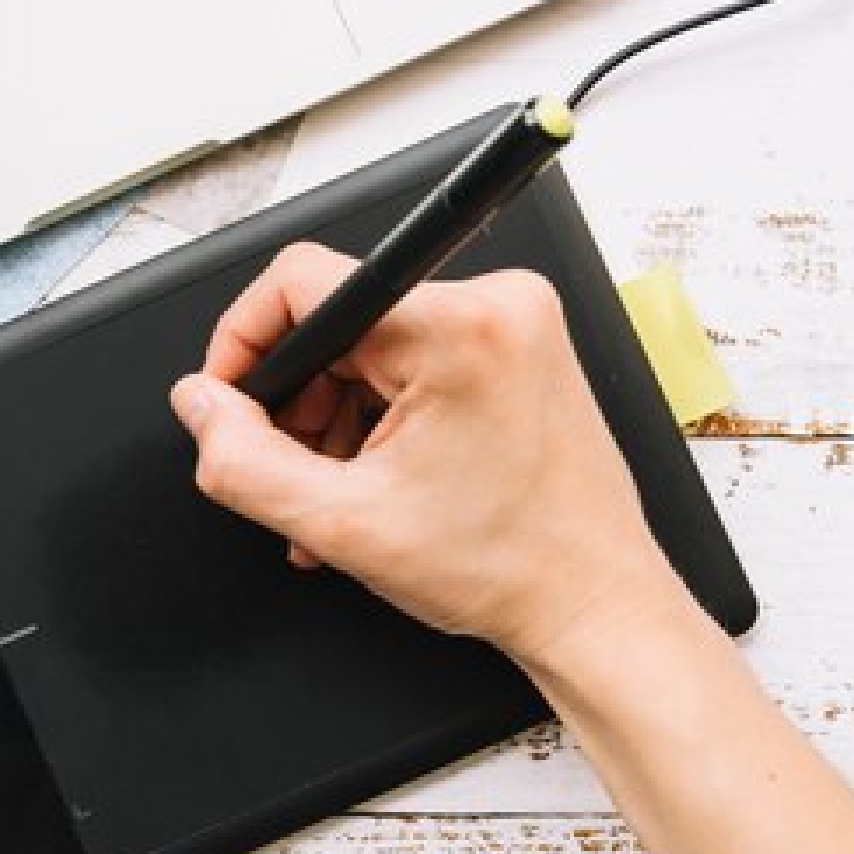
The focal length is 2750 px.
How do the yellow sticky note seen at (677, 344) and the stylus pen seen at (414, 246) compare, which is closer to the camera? the stylus pen
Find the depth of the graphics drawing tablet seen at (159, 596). 71 cm
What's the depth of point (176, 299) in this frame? 71 cm
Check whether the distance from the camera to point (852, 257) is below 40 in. yes
